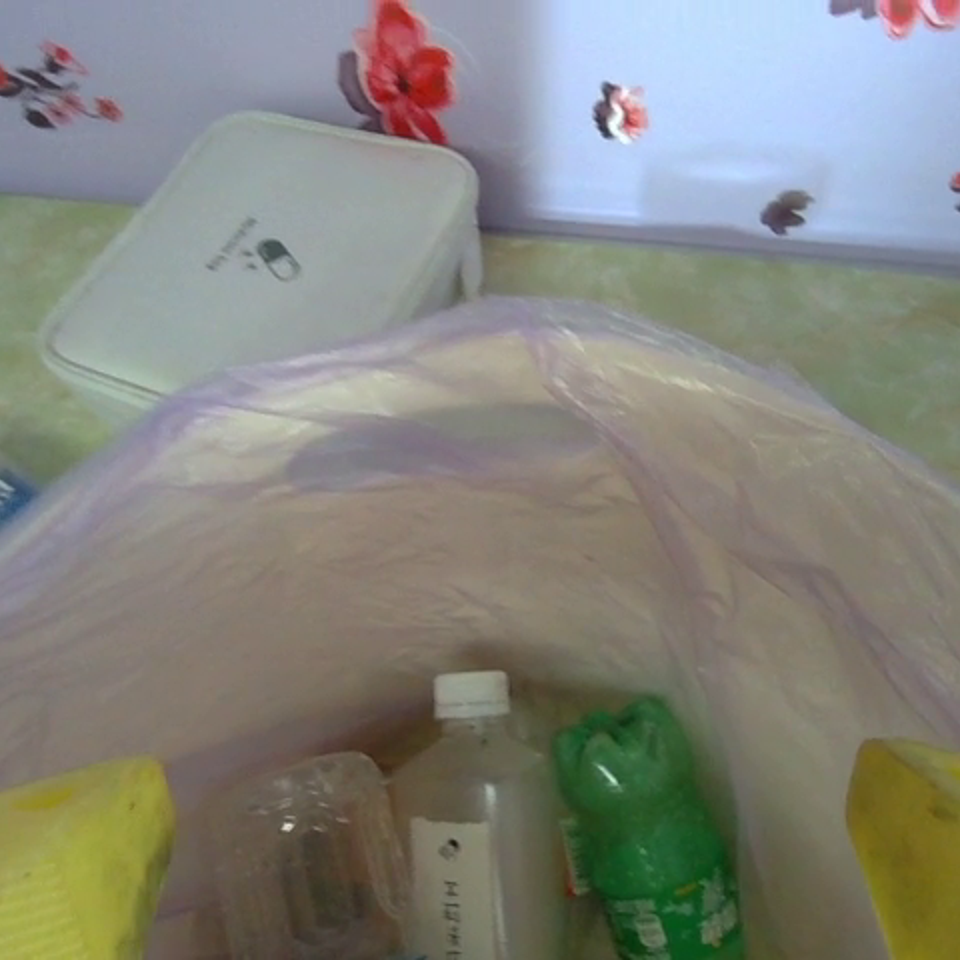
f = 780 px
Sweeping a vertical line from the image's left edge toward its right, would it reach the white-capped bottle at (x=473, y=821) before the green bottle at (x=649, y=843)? yes
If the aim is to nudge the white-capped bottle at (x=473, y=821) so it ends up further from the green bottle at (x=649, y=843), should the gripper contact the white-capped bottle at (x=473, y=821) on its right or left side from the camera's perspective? right
